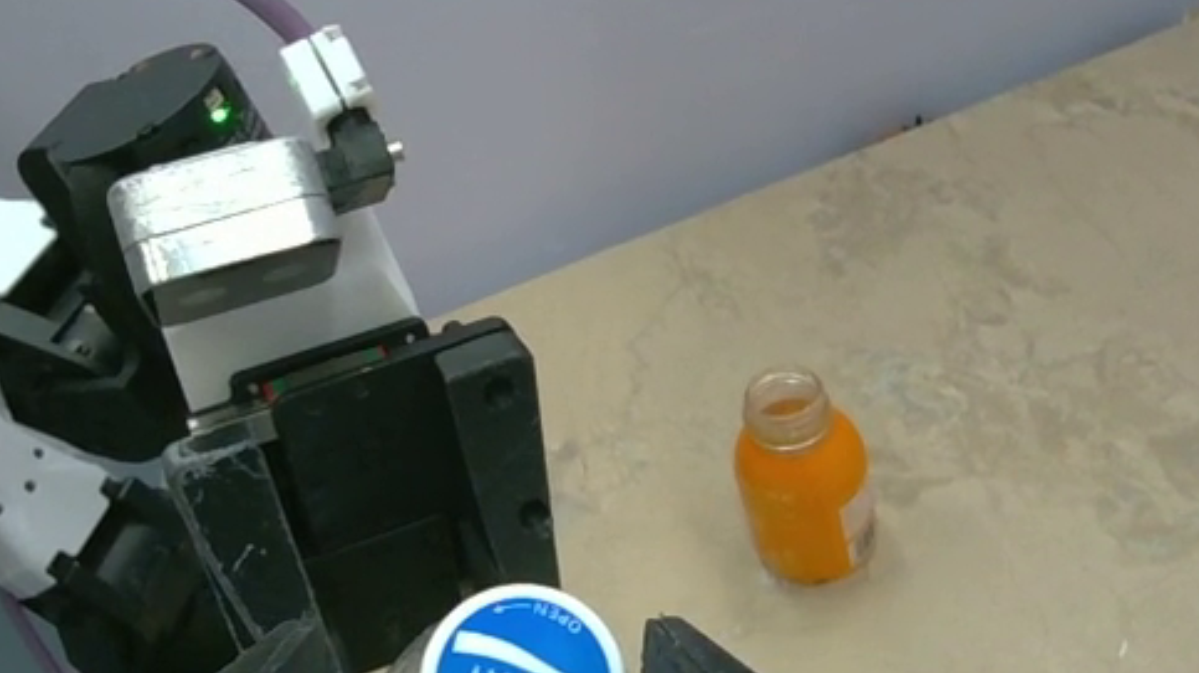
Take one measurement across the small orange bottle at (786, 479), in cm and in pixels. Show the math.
True size ≈ 6.0 cm
Opposite edges: (739, 491), (865, 459)
Size in the image = √((865 − 739)² + (491 − 459)²) = 130 px
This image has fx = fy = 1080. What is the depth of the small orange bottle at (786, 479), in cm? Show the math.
Distance from the camera = focal length × true size ÷ size in the image = 1080 × 6.0 ÷ 130 = 49.8 cm
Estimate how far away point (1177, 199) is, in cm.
65.8
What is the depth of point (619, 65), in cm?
75.4
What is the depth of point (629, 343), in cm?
73.3
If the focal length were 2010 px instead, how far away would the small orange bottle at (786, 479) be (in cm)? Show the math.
Distance from the camera = focal length × true size ÷ size in the image = 2010 × 6.0 ÷ 130 = 92.8 cm
